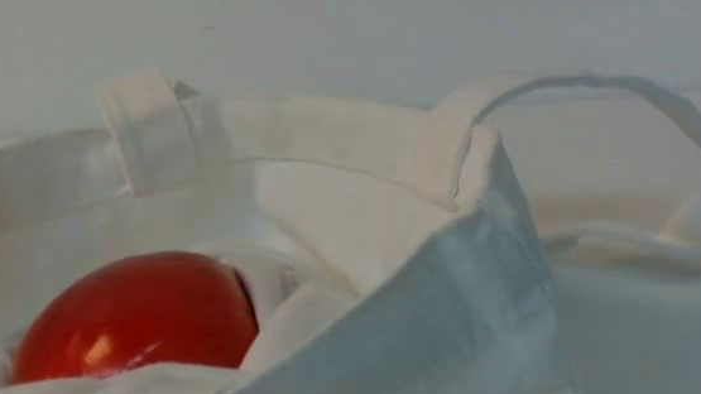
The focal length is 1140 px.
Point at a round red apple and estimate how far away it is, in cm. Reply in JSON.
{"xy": [158, 311], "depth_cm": 32.9}
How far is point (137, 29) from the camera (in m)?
0.553
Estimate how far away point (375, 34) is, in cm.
55.1
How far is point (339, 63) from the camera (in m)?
0.563
